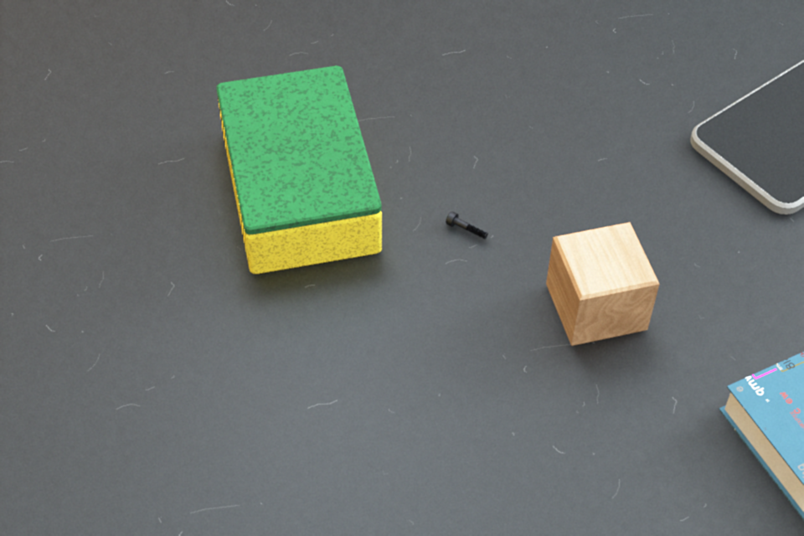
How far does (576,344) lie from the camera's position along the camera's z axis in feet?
2.101

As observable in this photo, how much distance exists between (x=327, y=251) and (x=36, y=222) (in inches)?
6.20

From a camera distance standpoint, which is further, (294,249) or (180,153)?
(180,153)

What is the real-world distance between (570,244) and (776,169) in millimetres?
148

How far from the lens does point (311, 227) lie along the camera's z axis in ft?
2.122

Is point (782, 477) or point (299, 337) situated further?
point (299, 337)

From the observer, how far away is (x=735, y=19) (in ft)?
2.599

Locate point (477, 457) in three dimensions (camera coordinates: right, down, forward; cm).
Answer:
(3.5, 8.7, 60.0)

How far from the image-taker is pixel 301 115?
68.5cm

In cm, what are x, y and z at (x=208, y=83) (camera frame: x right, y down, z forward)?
(-11.2, -10.7, 75.4)

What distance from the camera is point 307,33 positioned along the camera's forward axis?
2.566 feet

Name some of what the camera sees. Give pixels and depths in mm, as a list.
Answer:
- cube [601, 283]: 614 mm
- sponge [299, 169]: 661 mm

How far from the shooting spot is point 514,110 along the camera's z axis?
2.435 feet

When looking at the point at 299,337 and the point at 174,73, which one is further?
the point at 174,73

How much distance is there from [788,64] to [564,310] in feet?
0.795

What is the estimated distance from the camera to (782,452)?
58.0 centimetres

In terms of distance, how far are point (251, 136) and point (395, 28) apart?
0.153m

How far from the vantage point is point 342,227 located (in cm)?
65.1
